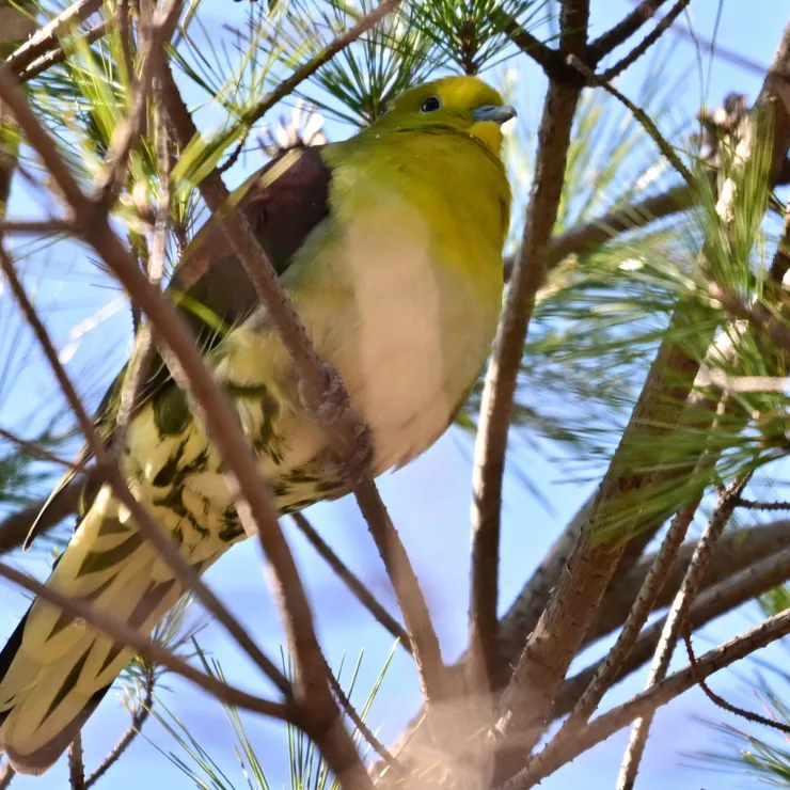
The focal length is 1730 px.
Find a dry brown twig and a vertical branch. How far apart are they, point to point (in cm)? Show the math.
Dry brown twig: at (322, 406), depth ≈ 61.1 cm
Vertical branch: at (511, 358), depth ≈ 71.5 cm
Gap in the image plane ≈ 7.6 cm
Depth gap = 71.5 - 61.1 = 10.4 cm
Straight-line distance = √(gap in the image plane² + depth gap²) = √(7.6² + 10.4²) = 12.9 cm
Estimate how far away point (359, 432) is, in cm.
65.8
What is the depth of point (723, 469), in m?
0.490
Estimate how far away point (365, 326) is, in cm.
64.7
